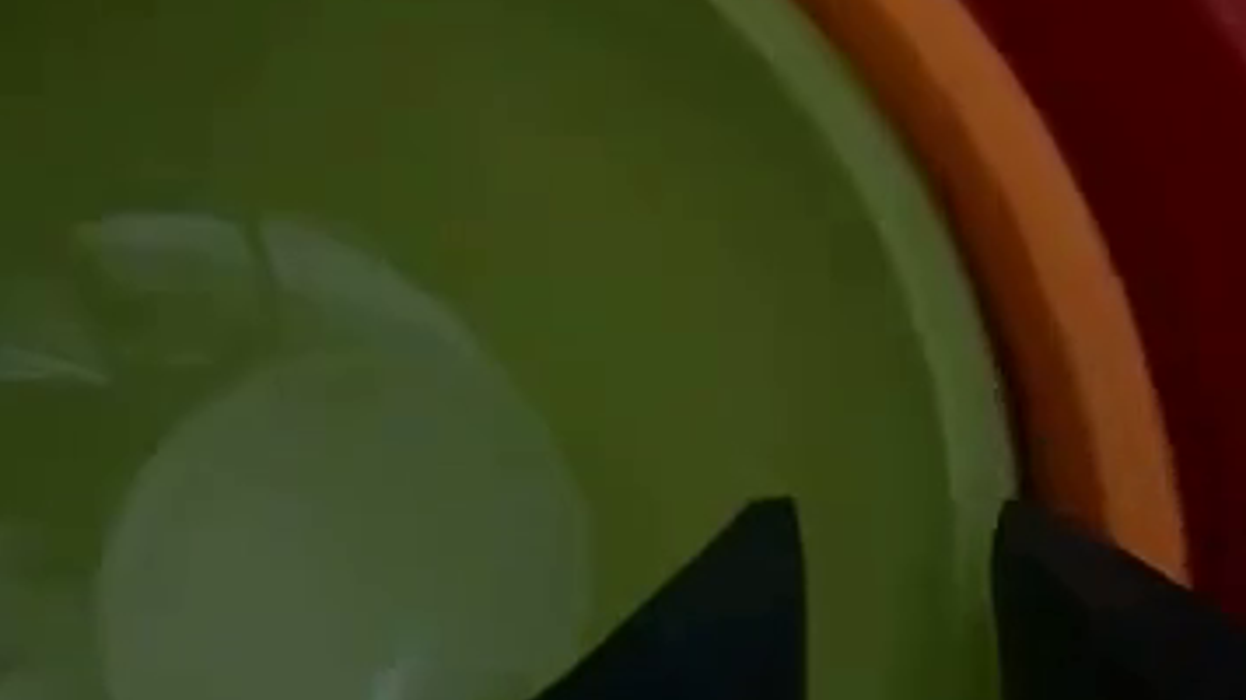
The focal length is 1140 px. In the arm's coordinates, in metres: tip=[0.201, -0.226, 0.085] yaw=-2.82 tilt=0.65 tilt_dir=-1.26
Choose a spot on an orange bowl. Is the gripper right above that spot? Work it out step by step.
Orange bowl: at (1072, 295)
Spot straight below the gripper: (878, 557)
Error right in the image ~ 0.017 m
Error up in the image ~ 0.023 m
Image right, in the arm's axes = (cos(yaw), sin(yaw)) = (cos(-2.82), sin(-2.82)) = (-0.949, -0.316)
Image up, in the arm's axes = (-sin(yaw), cos(yaw)) = (0.316, -0.949)
Move = error right * image right + error up * image up = 0.017 * (-0.949, -0.316) + 0.023 * (0.316, -0.949) = (-0.009, -0.027) m
Goal = tip + move = (0.201, -0.226) + (-0.009, -0.027) = (0.192, -0.253) m
Length of the move = sqrt((-0.009)**2 + (-0.027)**2) = 0.028 m
Lined up (within 0.02 m)? 0.028 >= 0.02, so no
